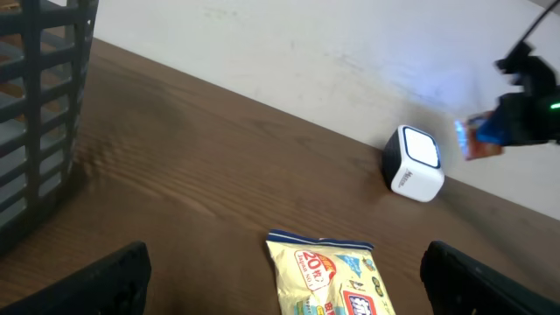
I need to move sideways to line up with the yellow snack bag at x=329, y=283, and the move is 4.3 cm to the right.
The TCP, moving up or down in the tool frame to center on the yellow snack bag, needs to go 13.9 cm down.
